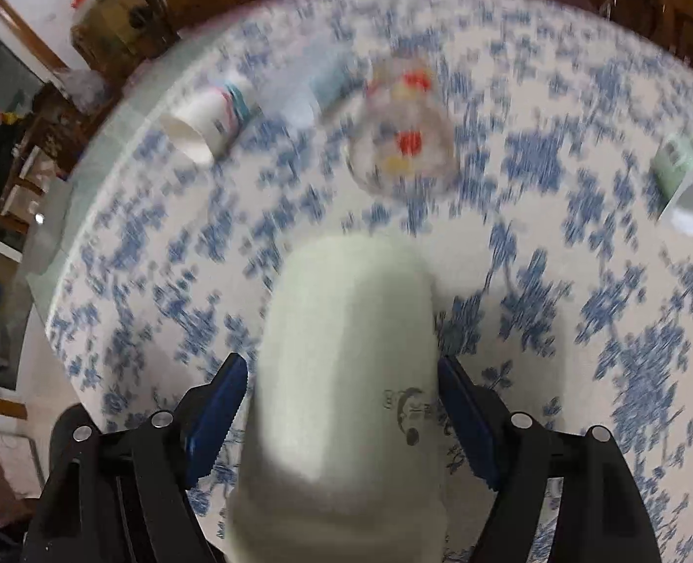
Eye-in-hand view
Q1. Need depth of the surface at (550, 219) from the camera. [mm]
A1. ~159 mm.

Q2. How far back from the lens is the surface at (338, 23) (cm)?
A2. ~33.0 cm.

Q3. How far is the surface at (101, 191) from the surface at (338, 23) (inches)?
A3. ~17.9 in.

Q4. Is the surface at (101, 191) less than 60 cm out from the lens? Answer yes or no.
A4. Yes.

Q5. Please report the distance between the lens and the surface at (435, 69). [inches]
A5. ~9.2 in.

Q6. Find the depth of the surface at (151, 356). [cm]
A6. ~20.8 cm.

